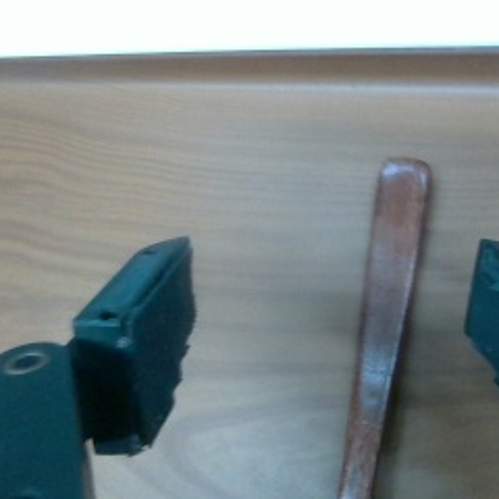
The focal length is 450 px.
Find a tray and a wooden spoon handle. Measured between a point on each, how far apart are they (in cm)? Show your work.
Tray: at (34, 163), depth ≈ 21.1 cm
Wooden spoon handle: at (404, 177), depth ≈ 14.6 cm
Gap in the image plane ≈ 15.7 cm
Depth gap = 21.1 − 14.6 = 6.5 cm
Straight-line distance = √(gap in the image plane² + depth gap²) = √(15.7² + 6.5²) = 17.0 cm
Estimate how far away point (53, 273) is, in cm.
18.5
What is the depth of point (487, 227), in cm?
13.4
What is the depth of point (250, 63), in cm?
17.6
